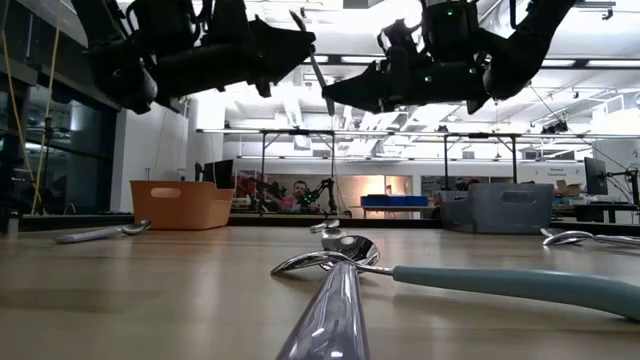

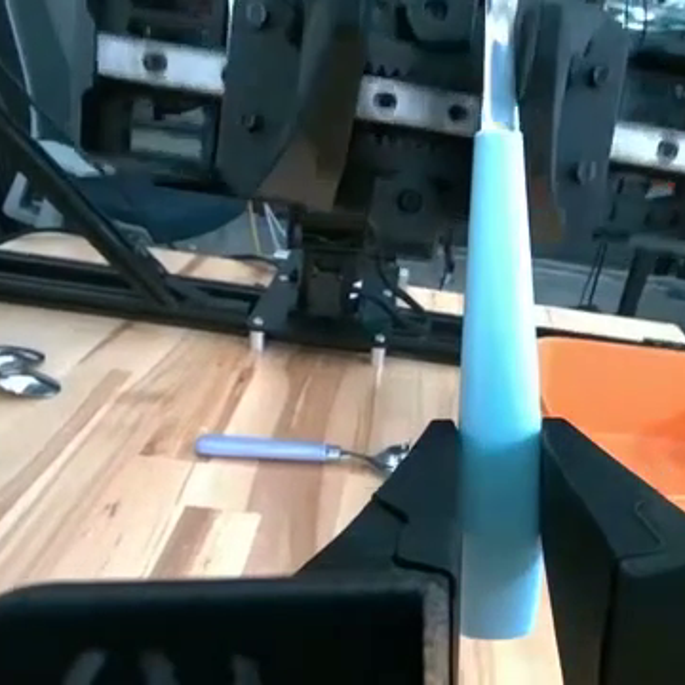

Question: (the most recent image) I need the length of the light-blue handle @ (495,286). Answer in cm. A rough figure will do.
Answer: 8 centimeters

